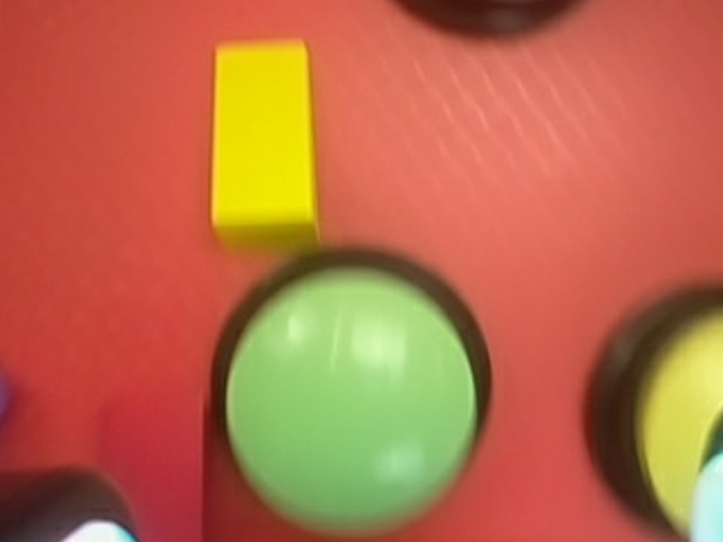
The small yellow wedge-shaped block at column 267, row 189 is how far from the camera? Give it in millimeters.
217 mm
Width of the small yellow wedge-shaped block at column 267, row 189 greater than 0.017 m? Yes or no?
Yes
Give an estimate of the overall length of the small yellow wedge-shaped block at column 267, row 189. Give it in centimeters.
6 cm
